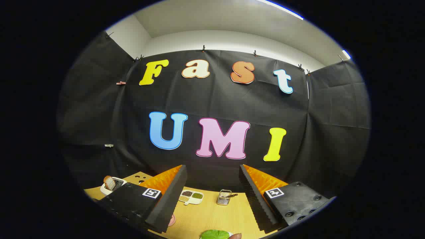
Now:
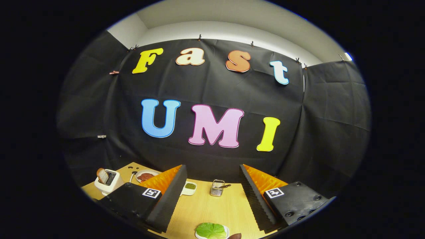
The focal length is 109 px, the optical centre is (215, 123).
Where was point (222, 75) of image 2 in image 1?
[228, 87]
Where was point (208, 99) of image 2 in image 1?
[215, 112]
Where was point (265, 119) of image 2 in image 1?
[271, 129]
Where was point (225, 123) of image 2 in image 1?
[232, 135]
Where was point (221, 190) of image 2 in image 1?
[228, 199]
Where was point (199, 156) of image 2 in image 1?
[206, 167]
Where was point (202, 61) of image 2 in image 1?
[207, 73]
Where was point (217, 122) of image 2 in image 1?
[224, 134]
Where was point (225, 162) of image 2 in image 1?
[233, 173]
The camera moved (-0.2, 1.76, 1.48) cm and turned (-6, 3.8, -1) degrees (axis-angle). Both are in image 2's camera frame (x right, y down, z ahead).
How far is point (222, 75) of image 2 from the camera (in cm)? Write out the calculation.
In image 1: (228, 87)
Lens distortion: too large to triangulate
Depth ≈ 70.3 cm
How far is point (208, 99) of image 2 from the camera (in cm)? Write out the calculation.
In image 1: (215, 112)
Lens distortion: too large to triangulate
Depth ≈ 70.8 cm
